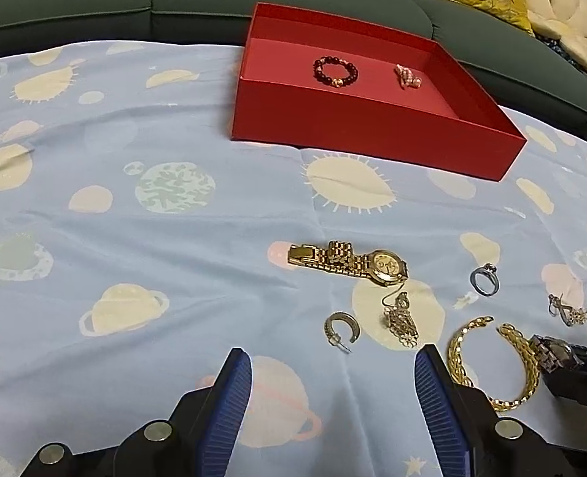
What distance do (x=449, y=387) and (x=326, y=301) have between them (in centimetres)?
10.6

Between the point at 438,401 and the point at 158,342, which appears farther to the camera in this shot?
the point at 158,342

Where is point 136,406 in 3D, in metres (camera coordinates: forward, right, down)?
(0.139, -0.068, 0.069)

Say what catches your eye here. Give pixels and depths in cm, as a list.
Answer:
- gold watch (352, 260): 21.2 cm
- table (100, 170): 22.9 cm

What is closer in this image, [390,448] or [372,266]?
[390,448]

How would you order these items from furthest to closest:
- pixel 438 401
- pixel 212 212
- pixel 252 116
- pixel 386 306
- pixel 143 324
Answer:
pixel 252 116
pixel 212 212
pixel 386 306
pixel 143 324
pixel 438 401

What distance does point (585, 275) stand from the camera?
0.247 meters

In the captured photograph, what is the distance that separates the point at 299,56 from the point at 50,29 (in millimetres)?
756

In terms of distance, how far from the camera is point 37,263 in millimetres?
173

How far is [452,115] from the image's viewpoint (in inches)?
15.04

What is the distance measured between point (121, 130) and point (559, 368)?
1.094 feet

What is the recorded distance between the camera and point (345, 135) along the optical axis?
0.892 feet

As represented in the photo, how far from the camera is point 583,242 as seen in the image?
278mm

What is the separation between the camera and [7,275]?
16.3 cm

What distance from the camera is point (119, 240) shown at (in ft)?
0.640

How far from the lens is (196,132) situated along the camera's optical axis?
27.1cm

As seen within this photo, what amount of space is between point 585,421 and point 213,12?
3.095ft

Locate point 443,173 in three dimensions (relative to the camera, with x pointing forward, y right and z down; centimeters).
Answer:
(29.5, 12.3, -5.5)
